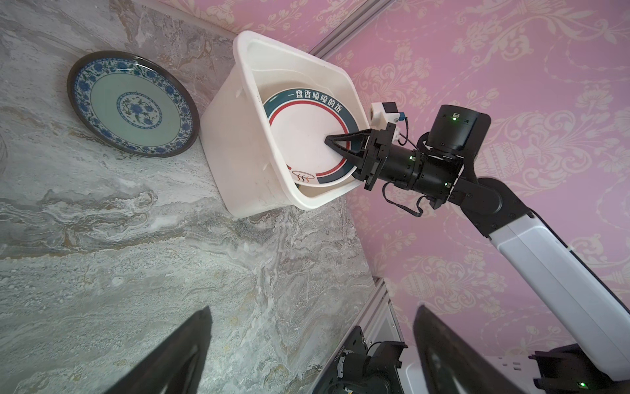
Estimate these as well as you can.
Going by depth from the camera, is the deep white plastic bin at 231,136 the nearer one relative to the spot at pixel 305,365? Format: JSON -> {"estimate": true}
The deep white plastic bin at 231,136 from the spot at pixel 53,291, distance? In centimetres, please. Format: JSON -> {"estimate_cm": 24.0}
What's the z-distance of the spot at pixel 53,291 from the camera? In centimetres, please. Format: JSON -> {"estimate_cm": 22.4}
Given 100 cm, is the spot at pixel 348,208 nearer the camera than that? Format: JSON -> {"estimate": true}
